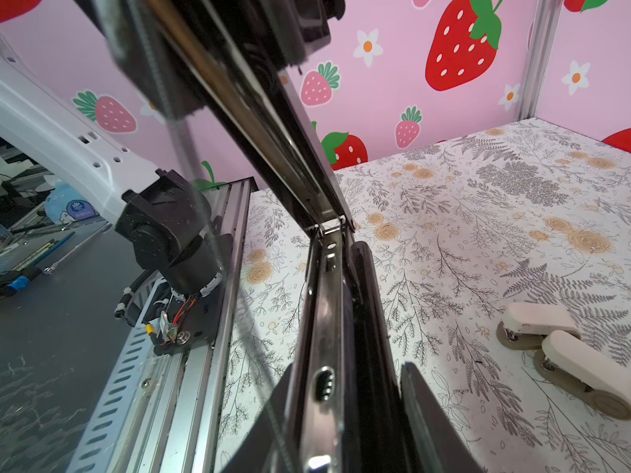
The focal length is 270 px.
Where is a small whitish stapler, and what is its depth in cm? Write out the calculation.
Pixel: (531, 320)
Endpoints: (538, 303), (538, 348)
Size in the image = 348 - 303 = 45 px
Actual size ≈ 4.1 cm
Depth = focal length × actual size / size in the image = 270 × 4.1 / 45 = 24.6 cm
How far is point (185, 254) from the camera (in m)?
0.341
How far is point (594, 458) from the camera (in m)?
0.198
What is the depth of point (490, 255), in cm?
35.7
